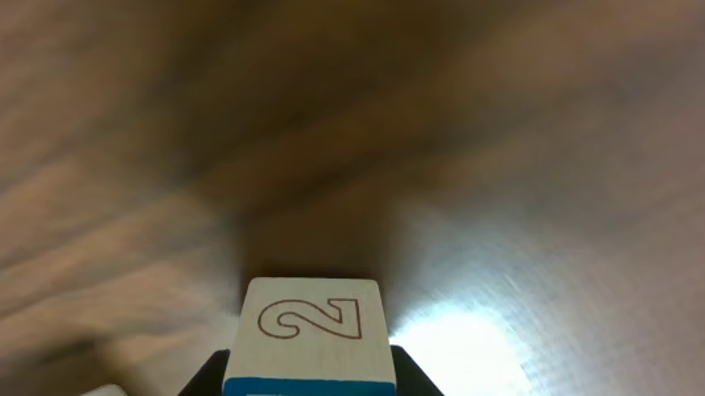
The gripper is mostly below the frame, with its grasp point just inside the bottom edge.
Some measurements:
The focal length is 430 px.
What is the distance that the fingertips are from the block located at (309, 386)? -> 2.4 centimeters.
